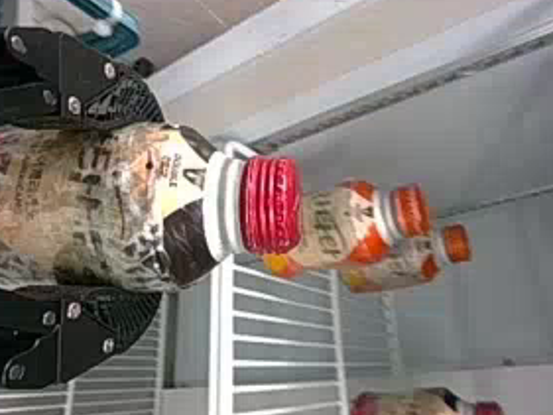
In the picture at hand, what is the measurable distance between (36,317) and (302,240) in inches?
8.72

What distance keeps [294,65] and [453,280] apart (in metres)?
0.387

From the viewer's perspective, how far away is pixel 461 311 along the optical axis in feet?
1.734

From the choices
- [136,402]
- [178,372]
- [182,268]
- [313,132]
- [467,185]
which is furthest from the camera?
[178,372]

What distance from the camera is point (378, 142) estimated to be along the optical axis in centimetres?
38.2

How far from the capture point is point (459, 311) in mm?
531

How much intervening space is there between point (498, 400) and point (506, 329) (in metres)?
0.081

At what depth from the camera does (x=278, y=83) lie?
307 millimetres

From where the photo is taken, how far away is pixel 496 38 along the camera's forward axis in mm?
265

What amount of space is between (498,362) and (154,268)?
485mm

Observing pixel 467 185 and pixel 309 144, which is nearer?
pixel 309 144

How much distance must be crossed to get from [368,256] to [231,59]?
170 millimetres

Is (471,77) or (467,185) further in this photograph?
(467,185)

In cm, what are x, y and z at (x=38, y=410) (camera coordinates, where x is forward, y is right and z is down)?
(62.2, -33.6, 28.7)

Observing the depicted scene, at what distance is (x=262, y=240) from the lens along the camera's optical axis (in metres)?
0.164

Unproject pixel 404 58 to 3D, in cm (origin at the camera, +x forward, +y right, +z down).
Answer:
(28.3, 8.7, -10.1)

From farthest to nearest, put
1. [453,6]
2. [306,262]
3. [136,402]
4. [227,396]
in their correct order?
[136,402] → [306,262] → [227,396] → [453,6]

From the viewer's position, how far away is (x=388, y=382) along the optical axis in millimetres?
535

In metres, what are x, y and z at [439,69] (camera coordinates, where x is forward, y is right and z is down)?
(0.291, 0.114, -0.096)

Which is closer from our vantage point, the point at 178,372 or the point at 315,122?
the point at 315,122

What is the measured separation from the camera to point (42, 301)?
0.117 metres

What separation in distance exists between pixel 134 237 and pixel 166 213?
1.3cm

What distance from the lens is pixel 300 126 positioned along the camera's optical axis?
355 millimetres
